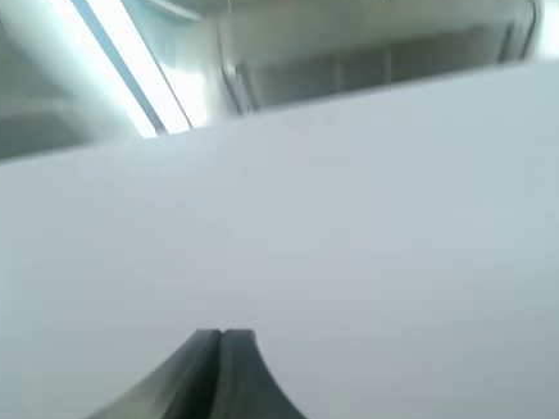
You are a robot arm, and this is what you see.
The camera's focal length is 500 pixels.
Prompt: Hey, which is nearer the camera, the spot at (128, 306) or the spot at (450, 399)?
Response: The spot at (450, 399).

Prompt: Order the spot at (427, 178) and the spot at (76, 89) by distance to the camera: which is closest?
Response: The spot at (427, 178).

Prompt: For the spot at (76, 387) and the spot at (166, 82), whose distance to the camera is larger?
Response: The spot at (166, 82).

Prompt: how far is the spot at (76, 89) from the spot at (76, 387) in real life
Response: About 79.5 in.

